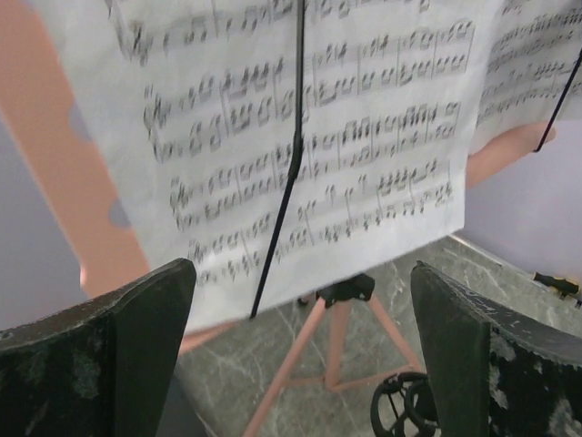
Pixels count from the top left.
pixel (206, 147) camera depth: 17.7 cm
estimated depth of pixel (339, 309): 44.5 cm
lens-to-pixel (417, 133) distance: 23.5 cm
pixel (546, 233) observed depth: 73.4 cm
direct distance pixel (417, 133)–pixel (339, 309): 26.3 cm
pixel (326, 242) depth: 23.1 cm
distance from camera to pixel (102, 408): 8.9 cm
